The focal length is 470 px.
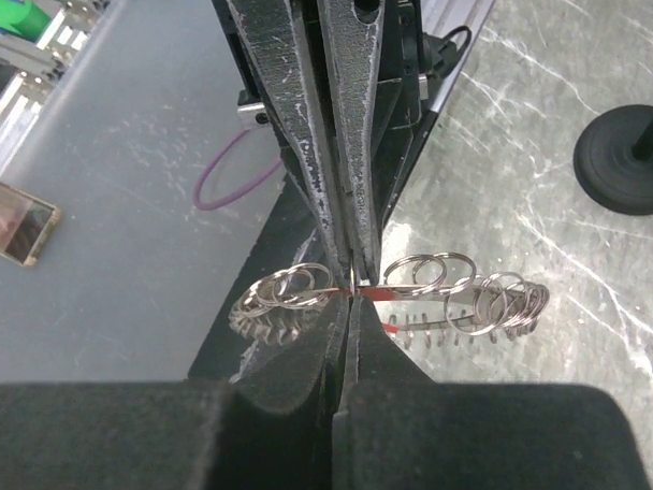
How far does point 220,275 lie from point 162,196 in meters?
0.130

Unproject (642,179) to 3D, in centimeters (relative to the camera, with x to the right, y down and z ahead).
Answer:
(29.0, -6.0, 40.0)

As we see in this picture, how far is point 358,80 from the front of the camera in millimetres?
137

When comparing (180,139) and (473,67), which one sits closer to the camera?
(473,67)

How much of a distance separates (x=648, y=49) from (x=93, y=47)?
0.689 m

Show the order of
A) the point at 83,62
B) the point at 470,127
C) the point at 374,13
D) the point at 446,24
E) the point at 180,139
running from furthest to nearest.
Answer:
the point at 83,62
the point at 180,139
the point at 446,24
the point at 470,127
the point at 374,13

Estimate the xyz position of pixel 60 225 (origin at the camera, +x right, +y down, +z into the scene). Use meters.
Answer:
(-0.322, -0.024, 0.597)

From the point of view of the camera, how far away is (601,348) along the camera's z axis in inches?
15.28

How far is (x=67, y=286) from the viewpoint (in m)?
0.568

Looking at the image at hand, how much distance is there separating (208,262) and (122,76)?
0.301 m

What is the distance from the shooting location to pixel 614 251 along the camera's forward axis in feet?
1.332

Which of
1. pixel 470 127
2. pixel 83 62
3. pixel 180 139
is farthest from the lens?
pixel 83 62

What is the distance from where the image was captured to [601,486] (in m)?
0.027

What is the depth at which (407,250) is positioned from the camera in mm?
464

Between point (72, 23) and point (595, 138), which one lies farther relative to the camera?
point (72, 23)

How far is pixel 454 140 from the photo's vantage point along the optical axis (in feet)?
1.579

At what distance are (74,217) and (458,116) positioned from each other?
46.9 cm

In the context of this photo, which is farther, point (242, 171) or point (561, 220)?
point (242, 171)

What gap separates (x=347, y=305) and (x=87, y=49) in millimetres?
696

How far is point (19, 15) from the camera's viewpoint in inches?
28.41

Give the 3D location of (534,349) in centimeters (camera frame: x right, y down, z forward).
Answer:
(18.8, 9.5, 40.5)

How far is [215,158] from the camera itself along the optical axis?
1.826 ft

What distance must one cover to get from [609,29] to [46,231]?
0.680m
